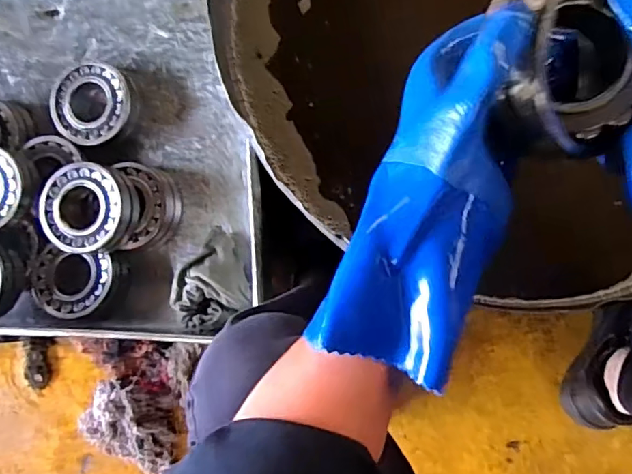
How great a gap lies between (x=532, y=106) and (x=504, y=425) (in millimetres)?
615

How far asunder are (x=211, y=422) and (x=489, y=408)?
57.9cm

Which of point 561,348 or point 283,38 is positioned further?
point 561,348

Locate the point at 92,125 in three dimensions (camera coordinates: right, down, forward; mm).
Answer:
(-299, -150, 720)

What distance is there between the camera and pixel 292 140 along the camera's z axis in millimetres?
523

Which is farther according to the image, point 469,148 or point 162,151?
point 162,151

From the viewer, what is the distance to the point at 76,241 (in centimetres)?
66.2

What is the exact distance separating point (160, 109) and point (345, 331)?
1.804ft

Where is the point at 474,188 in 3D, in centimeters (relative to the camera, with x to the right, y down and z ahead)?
(8.9, -2.7, 29.7)

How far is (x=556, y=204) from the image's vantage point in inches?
23.77

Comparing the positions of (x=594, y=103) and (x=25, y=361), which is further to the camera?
(x=25, y=361)

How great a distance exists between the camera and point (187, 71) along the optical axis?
0.718 m

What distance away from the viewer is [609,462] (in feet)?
2.457

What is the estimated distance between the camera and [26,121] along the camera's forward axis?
0.738 meters

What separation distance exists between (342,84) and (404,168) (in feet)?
0.823

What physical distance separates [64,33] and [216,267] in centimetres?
40.3

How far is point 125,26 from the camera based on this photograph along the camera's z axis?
735mm

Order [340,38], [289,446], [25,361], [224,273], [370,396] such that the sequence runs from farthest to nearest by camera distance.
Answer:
[25,361] → [224,273] → [340,38] → [370,396] → [289,446]

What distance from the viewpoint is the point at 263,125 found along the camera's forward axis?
522 mm

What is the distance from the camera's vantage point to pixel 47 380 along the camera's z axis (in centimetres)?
87.1

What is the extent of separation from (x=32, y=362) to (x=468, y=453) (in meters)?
0.683

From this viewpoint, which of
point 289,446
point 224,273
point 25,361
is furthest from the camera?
point 25,361

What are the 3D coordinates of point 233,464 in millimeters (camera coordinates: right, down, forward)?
(-40, 112, 266)
